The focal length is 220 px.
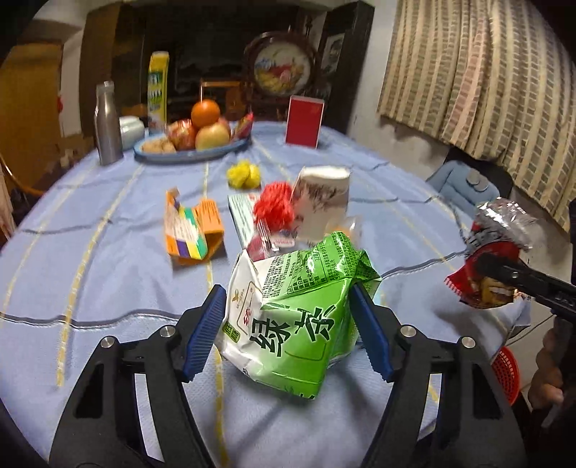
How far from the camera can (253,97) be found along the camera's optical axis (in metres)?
0.593

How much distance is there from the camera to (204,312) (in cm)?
8.6

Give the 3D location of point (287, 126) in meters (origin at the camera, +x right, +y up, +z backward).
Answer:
(-0.004, 0.296, -0.585)

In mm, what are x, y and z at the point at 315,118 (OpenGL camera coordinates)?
(74, 311, -561)

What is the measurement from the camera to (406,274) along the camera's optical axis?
0.236 m

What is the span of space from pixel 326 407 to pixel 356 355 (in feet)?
0.170

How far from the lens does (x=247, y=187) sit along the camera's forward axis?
1.163 ft

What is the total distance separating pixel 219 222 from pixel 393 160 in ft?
5.068

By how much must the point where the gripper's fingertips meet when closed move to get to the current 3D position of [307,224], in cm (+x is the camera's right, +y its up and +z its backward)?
(2.2, 4.2, -12.1)

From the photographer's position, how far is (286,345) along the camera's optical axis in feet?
0.307

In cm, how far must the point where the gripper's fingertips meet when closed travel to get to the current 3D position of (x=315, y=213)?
12.9

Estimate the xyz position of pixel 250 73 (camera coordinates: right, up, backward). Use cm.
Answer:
(-11.6, 47.4, -54.2)

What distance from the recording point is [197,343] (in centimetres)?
7.2

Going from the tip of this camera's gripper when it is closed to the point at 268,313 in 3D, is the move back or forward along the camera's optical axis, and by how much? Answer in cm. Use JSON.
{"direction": "back", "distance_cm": 3.1}

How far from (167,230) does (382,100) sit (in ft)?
5.372

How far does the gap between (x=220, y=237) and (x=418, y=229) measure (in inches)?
12.07

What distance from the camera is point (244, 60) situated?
506 millimetres

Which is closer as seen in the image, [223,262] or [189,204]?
[223,262]

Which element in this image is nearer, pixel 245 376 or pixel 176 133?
pixel 245 376

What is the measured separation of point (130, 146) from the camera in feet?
1.561

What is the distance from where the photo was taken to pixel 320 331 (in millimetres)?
91

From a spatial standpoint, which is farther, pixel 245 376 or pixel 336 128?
pixel 336 128

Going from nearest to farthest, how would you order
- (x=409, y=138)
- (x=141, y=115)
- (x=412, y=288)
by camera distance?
(x=412, y=288) → (x=409, y=138) → (x=141, y=115)

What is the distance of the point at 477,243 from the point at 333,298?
0.438 ft

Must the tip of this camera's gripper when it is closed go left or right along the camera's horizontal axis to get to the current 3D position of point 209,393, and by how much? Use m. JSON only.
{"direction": "left", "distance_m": 0.053}

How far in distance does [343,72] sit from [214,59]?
374.4 cm

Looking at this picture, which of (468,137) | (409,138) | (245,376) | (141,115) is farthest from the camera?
(141,115)
